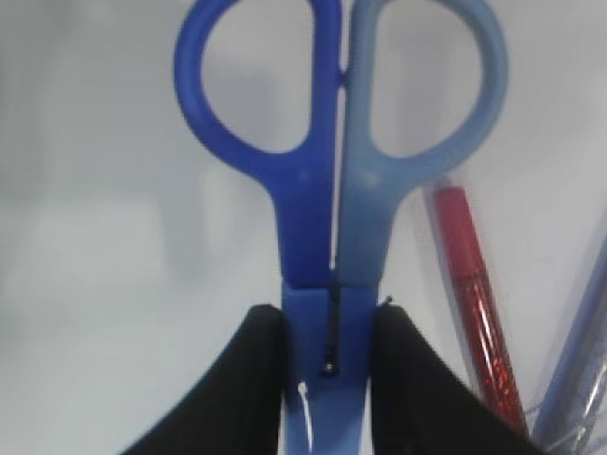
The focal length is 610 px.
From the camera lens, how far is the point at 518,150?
0.762 feet

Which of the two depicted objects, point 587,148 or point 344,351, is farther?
point 587,148

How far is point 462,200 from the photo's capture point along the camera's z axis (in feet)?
0.730

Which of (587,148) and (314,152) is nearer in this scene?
(314,152)

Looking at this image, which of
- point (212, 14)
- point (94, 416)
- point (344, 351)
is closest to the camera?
point (212, 14)

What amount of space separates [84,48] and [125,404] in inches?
5.14

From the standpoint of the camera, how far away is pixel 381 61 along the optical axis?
222 millimetres

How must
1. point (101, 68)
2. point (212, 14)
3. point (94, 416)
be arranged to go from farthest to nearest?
point (94, 416) > point (101, 68) > point (212, 14)

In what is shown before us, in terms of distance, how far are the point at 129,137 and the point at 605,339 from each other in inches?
7.73

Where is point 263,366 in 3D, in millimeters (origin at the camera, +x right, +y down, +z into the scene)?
(-6, 21, 95)

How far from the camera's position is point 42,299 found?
0.738 ft

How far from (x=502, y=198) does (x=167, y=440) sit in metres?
0.188

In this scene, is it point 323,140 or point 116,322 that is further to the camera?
point 116,322

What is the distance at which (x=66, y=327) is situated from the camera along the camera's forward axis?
228 millimetres

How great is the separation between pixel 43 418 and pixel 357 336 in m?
0.166

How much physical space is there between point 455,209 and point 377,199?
0.415 ft

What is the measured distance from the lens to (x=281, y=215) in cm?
10.3

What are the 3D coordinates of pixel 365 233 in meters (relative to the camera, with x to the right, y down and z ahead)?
(0.011, 0.001, 0.106)

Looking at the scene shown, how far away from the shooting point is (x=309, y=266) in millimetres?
107

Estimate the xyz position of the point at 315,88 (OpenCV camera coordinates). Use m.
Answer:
(0.002, -0.022, 0.096)

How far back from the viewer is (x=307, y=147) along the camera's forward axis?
0.323 feet

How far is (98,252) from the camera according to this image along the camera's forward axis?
8.82 inches

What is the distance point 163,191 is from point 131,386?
74 millimetres
